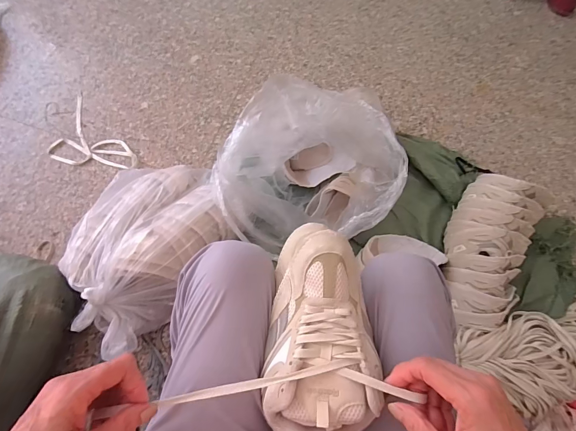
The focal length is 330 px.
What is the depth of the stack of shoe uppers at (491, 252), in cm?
76.8
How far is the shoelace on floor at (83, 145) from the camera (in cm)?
92.3
